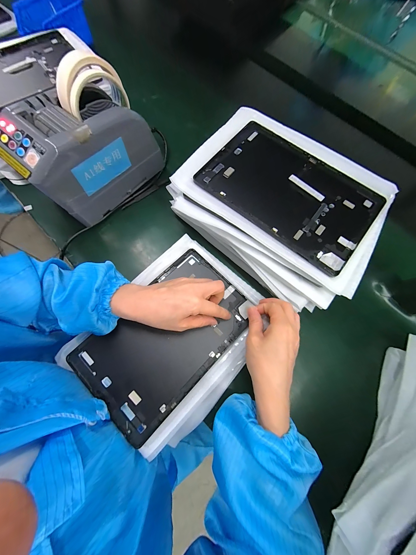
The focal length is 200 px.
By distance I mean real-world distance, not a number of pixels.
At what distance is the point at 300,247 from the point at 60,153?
332mm

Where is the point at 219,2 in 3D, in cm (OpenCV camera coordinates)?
(3.1, -76.3, 55.3)

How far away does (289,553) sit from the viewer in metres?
0.187

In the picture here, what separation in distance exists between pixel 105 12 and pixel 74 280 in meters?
1.258

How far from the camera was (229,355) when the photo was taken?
293mm

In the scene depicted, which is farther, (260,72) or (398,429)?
(260,72)

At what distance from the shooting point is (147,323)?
261mm

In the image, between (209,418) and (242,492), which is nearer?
(242,492)

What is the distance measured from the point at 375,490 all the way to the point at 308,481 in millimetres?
61

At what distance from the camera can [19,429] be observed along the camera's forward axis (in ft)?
0.525

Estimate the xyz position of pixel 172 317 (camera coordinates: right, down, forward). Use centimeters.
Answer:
(-4.6, 5.2, 25.7)

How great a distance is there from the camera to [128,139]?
0.305m

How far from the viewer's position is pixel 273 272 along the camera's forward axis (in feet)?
0.967

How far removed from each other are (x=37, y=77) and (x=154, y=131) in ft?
0.725

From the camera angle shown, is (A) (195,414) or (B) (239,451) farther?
(A) (195,414)

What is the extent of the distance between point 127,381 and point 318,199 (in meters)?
0.381

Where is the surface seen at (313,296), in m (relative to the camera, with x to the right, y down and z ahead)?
(0.149, 0.028, 0.283)

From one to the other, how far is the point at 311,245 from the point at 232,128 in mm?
235

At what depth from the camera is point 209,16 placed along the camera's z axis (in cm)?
58.0

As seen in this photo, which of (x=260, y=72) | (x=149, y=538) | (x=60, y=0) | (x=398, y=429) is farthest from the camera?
(x=260, y=72)

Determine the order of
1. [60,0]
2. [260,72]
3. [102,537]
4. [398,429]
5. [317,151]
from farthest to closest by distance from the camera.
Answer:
[260,72] > [60,0] > [317,151] > [398,429] > [102,537]

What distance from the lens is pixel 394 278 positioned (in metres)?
0.355

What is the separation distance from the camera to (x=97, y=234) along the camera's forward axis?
368mm
